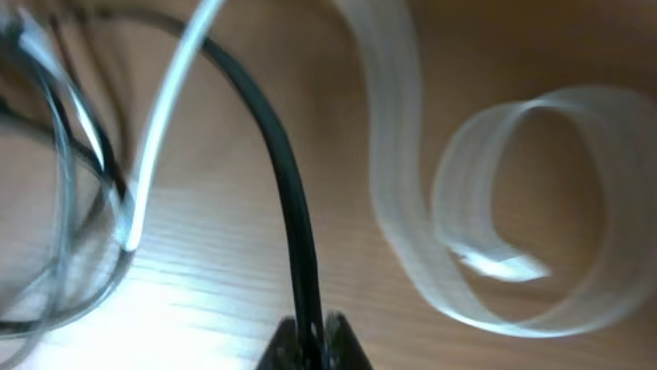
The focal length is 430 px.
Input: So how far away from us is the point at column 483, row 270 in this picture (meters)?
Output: about 0.222m
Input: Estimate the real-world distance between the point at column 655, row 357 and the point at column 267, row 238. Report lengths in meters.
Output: about 0.226m
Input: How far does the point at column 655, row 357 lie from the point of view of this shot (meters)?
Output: about 0.246m
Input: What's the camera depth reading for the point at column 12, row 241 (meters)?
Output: about 0.178m
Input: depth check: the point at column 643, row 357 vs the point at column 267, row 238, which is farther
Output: the point at column 643, row 357
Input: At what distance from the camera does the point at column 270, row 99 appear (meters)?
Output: about 0.196m
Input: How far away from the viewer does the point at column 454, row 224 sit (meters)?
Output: about 0.217m
